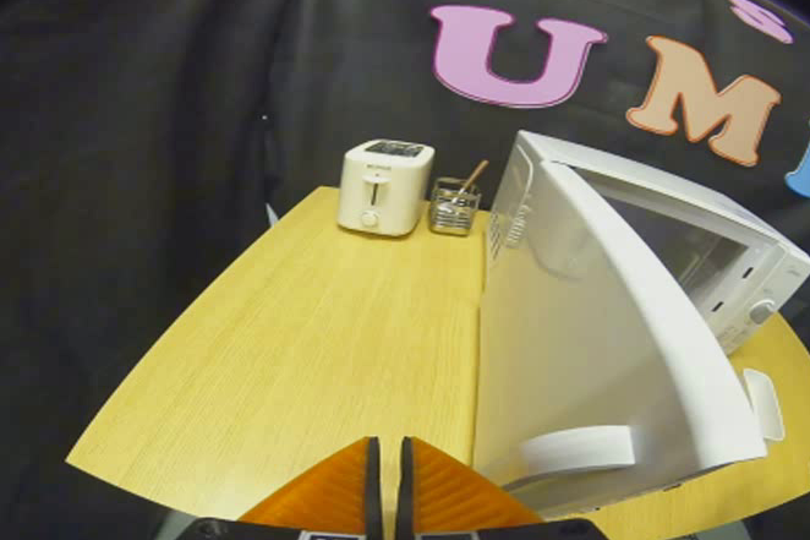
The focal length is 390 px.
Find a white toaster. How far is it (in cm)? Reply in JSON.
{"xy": [383, 185], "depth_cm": 53.9}
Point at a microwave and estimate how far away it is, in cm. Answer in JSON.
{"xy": [639, 274], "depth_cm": 15.3}
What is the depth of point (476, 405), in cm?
36.1
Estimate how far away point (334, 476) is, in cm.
10.9
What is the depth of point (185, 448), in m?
0.269
